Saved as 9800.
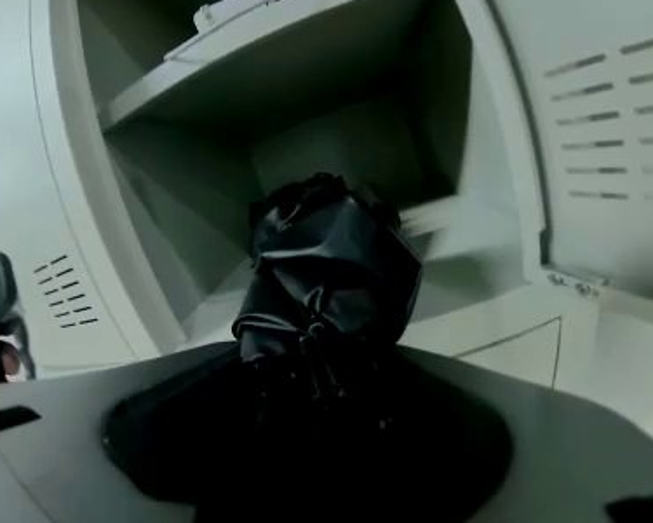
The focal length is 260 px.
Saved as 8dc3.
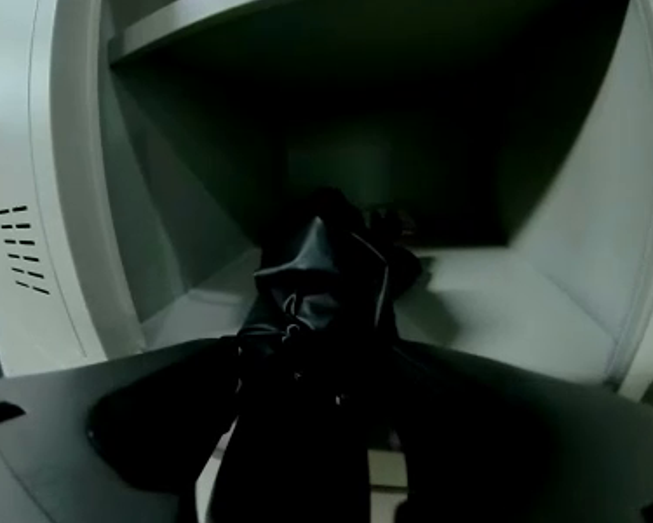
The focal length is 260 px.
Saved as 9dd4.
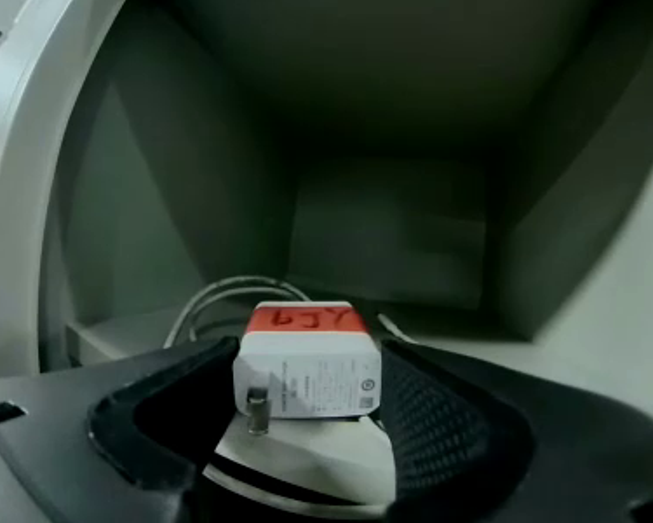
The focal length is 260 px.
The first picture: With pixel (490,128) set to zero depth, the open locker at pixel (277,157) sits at 30.8 cm.
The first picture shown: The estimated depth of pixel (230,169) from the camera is 40.4 cm.
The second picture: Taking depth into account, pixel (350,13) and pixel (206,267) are 25.0 cm apart.
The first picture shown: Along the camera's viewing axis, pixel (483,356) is 14.1 cm out.
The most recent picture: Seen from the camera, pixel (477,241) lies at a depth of 39.2 cm.
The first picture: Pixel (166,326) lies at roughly 18.1 cm from the camera.
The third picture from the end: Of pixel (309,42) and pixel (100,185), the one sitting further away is pixel (309,42).
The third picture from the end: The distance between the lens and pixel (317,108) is 41.7 cm.
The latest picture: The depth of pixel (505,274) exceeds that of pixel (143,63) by 18.5 cm.
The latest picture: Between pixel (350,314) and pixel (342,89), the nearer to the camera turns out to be pixel (350,314).
